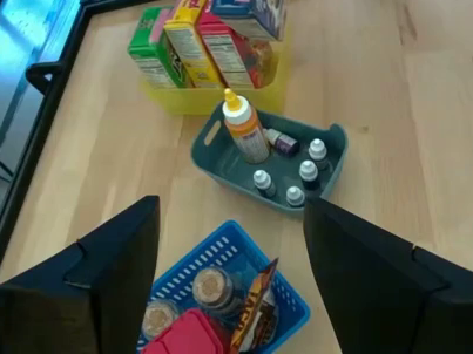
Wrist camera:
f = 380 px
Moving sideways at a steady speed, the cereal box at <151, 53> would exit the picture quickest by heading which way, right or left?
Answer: left
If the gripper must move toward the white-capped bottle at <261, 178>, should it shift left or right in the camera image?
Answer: right
